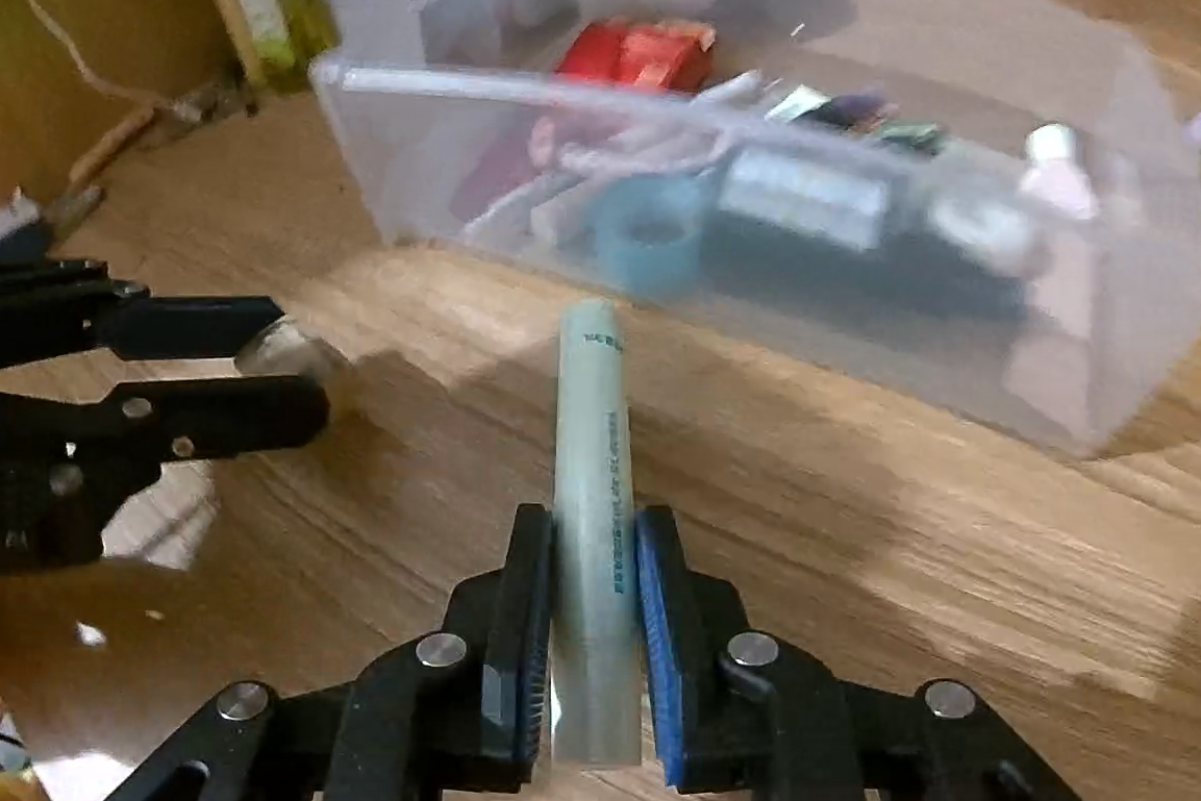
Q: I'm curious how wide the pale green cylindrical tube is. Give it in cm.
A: approx. 1.4cm
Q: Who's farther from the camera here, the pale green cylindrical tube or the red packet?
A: the red packet
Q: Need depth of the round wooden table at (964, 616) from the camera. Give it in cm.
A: approx. 12.5cm
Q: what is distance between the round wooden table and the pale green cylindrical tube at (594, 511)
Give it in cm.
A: approx. 9.4cm
